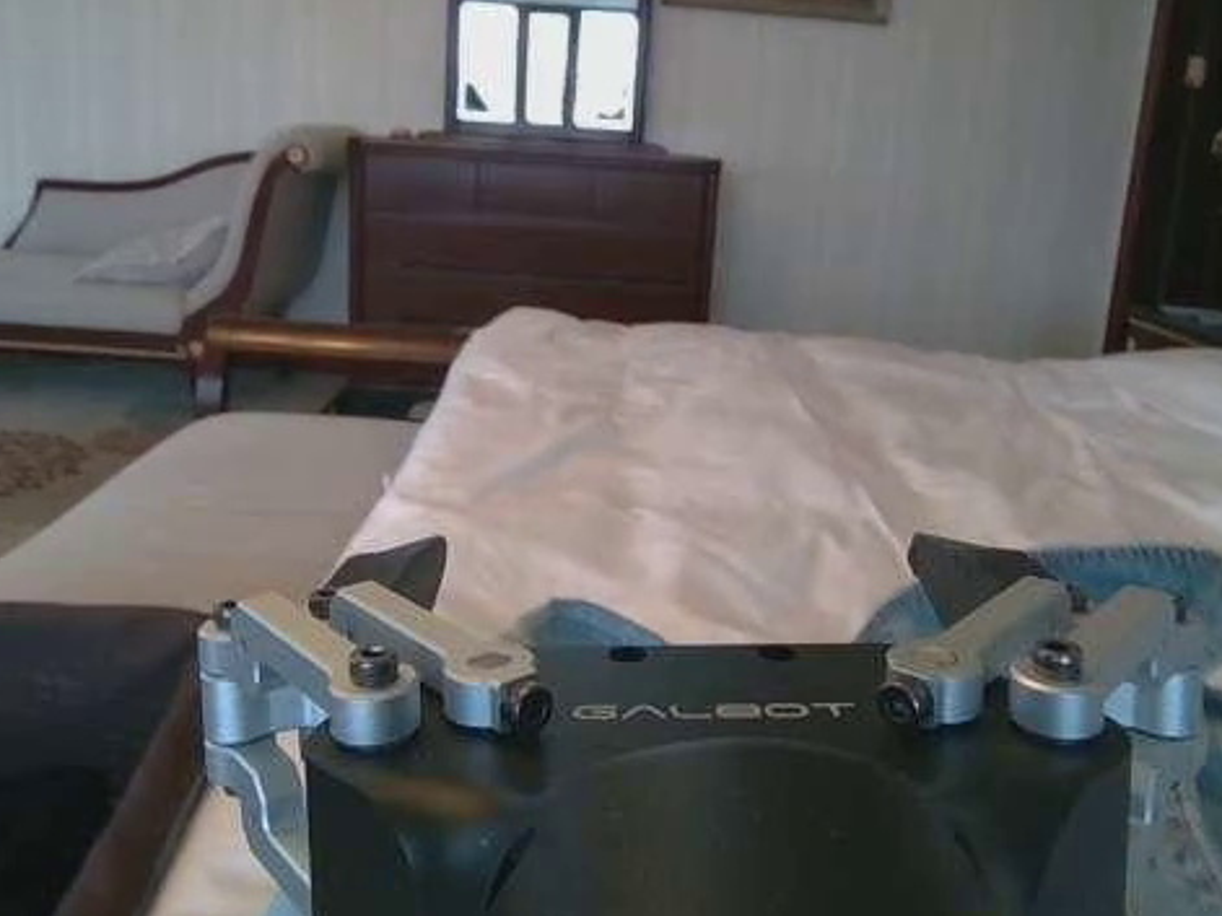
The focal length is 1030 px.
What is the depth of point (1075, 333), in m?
3.879
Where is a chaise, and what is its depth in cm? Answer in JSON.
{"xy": [14, 297], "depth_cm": 294.9}
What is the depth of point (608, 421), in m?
1.214
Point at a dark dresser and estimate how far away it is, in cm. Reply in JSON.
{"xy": [476, 229], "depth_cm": 322.8}
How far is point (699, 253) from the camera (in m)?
3.262
